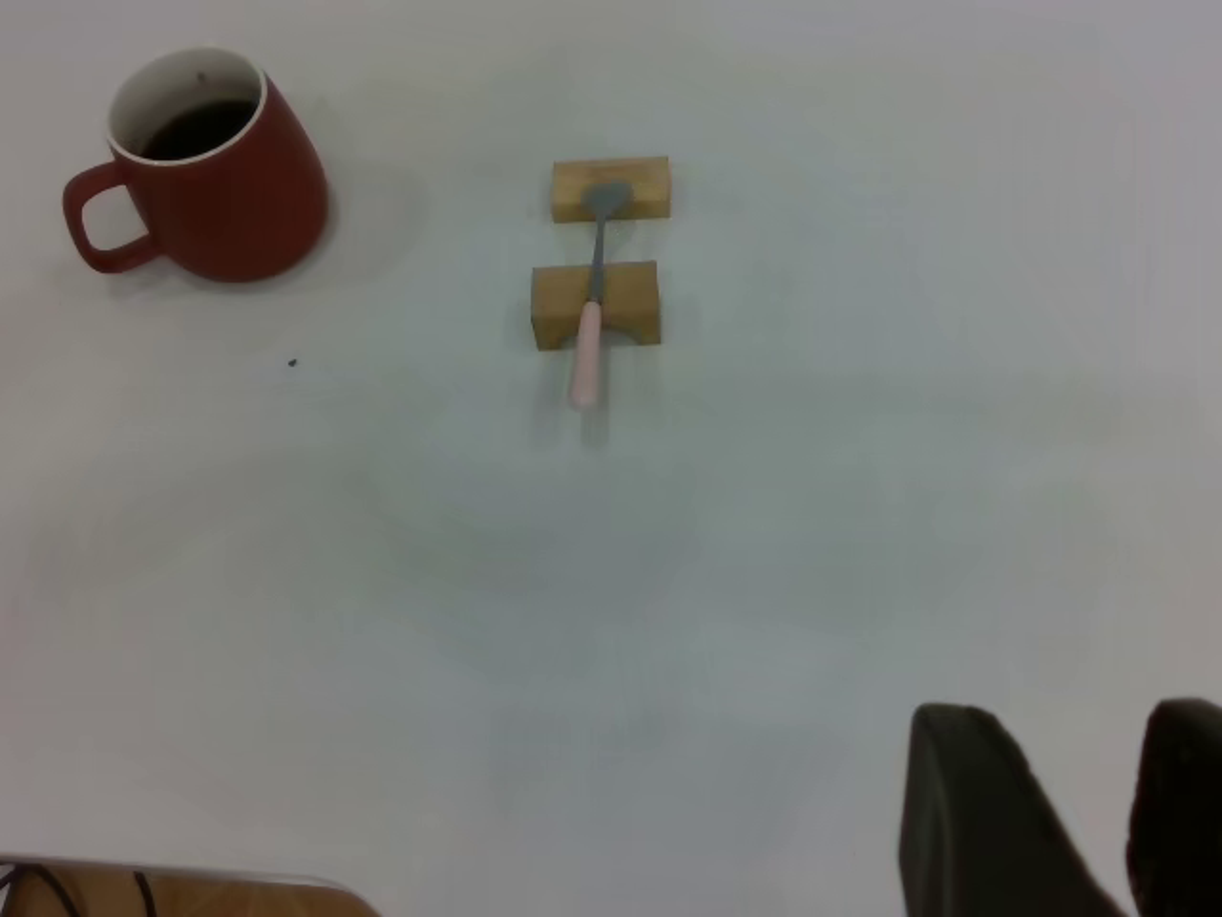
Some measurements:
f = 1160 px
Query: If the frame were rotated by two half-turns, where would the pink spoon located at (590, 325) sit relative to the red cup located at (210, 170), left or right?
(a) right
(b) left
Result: a
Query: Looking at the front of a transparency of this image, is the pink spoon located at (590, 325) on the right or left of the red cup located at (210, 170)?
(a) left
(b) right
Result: b
